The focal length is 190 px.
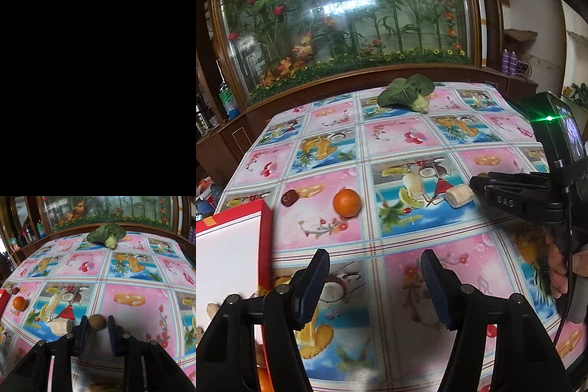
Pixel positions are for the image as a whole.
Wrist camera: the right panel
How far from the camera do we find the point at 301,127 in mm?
421

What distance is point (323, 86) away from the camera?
1.018 m

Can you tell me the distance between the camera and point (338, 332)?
0.133m

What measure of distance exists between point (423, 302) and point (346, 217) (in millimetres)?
133

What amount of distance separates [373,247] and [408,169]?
0.130m

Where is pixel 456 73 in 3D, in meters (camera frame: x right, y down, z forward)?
(0.493, -0.906, 1.102)

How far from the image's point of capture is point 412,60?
3.480 ft

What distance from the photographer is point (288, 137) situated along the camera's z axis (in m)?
0.393

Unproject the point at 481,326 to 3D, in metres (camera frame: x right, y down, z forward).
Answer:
(0.036, 0.049, 0.052)

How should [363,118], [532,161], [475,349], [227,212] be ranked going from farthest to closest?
[363,118]
[532,161]
[227,212]
[475,349]

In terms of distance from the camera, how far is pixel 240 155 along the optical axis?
1.080 meters

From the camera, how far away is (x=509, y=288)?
0.146m

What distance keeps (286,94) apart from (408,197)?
1.238 m

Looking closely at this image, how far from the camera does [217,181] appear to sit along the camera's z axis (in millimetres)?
1106

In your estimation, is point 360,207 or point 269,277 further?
point 360,207

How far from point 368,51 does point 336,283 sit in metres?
1.362

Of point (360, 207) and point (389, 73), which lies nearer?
point (360, 207)
